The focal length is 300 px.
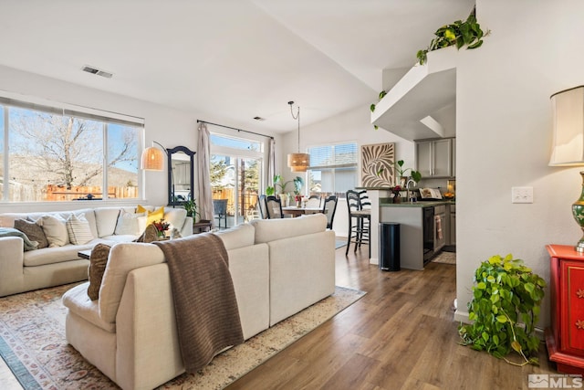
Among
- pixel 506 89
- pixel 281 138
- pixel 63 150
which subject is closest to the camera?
pixel 506 89

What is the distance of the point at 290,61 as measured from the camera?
16.3 ft

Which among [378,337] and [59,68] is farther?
[59,68]

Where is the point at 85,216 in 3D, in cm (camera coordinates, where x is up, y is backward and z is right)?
(-31, -444, -301)

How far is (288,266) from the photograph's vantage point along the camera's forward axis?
267cm

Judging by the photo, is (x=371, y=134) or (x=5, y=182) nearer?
(x=5, y=182)

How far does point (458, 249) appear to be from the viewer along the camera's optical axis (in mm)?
2613

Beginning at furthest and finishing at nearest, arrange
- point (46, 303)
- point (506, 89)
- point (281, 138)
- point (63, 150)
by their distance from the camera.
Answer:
point (281, 138), point (63, 150), point (46, 303), point (506, 89)

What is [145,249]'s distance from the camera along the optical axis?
1722mm

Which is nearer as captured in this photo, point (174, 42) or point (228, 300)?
point (228, 300)

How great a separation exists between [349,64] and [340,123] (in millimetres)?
2807

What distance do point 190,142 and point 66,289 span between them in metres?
3.47

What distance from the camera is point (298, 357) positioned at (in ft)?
6.78

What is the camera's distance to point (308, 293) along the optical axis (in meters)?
2.92

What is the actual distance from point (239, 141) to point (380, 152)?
3417 mm

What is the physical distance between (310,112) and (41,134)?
17.0ft

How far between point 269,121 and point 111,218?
4265 millimetres

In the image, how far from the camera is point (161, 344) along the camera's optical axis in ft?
5.62

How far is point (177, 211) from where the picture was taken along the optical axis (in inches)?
197

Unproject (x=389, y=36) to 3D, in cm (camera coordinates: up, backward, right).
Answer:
(206, -396, 127)

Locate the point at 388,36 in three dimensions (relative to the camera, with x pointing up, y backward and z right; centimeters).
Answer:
(206, -397, 125)

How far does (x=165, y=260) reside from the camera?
178cm

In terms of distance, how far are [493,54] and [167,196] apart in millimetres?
5325
